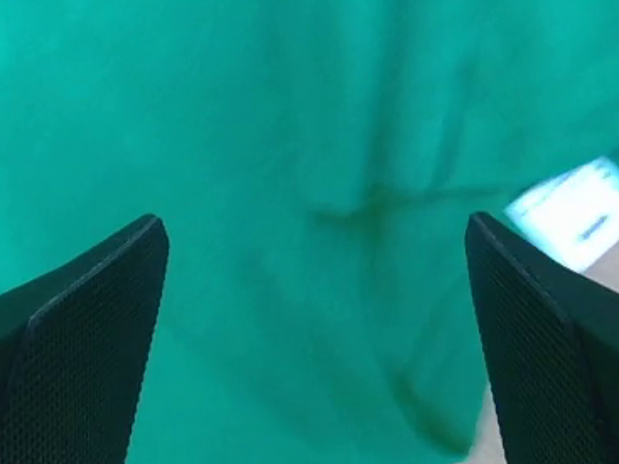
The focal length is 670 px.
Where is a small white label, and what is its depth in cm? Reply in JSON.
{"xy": [575, 210], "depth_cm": 22.3}
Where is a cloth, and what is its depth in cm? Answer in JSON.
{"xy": [301, 71], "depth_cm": 21.8}
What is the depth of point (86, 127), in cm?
21.9
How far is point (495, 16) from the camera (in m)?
0.21
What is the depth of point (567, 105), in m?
0.22
